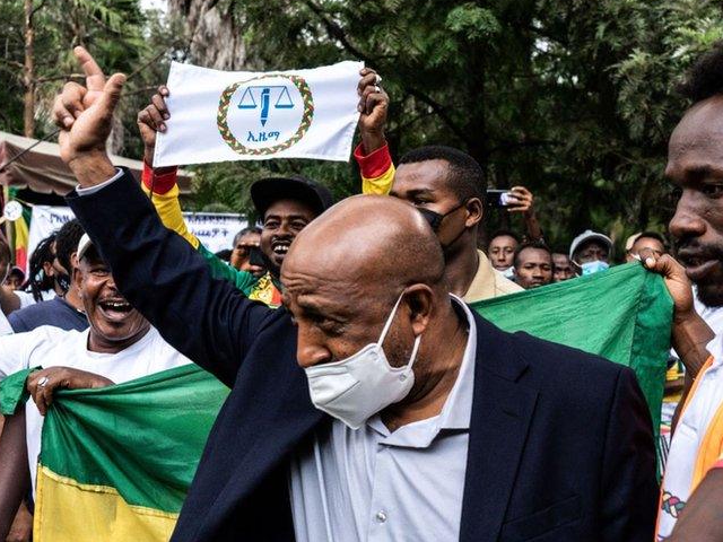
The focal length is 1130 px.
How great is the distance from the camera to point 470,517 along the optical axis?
222cm

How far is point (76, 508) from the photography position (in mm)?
3900

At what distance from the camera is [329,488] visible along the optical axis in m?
2.45

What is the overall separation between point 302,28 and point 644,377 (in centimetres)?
741

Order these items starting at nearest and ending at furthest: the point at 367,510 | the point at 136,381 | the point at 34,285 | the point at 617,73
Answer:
the point at 367,510, the point at 136,381, the point at 34,285, the point at 617,73

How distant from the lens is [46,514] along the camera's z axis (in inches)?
154

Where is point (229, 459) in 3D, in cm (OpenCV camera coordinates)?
(-29, 41, 249)

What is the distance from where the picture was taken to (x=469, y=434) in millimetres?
2342

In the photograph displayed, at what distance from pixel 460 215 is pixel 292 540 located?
6.91 feet

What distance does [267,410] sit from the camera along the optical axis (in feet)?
8.26

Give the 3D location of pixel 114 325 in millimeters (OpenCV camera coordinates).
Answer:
(-929, 206, 4243)

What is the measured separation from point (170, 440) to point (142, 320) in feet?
2.20

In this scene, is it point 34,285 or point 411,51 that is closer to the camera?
point 34,285

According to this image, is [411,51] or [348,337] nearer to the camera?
[348,337]

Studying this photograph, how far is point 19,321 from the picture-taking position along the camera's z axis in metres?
5.75

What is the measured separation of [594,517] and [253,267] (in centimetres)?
526

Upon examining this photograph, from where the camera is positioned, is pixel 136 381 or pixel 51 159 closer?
pixel 136 381

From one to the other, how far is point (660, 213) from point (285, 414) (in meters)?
8.63

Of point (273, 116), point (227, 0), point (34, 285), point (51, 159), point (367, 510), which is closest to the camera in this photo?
point (367, 510)

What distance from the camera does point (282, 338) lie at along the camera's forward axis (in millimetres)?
2604

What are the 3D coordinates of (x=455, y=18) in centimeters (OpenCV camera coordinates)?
(80, -215, 959)

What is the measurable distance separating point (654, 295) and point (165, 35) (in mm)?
22299

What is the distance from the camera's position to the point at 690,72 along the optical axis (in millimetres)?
2105
